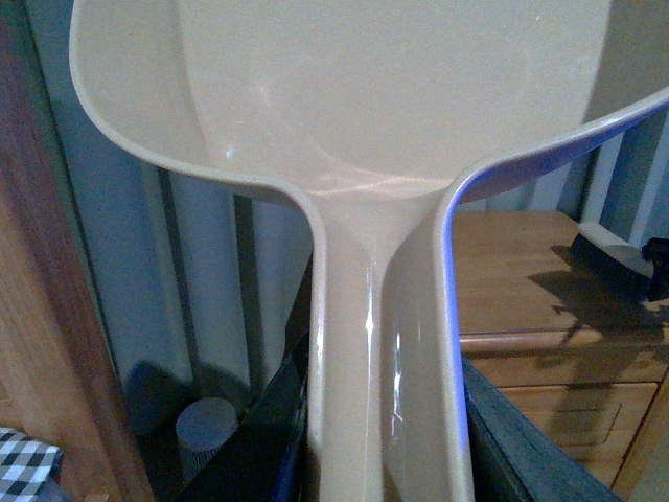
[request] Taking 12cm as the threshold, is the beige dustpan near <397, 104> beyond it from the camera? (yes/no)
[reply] Yes.
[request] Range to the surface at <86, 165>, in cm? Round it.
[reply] 69cm.
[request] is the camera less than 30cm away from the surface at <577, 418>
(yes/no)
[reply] No.
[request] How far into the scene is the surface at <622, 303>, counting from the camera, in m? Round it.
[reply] 0.56m.
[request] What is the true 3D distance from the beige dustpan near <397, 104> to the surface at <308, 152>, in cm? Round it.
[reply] 4cm.
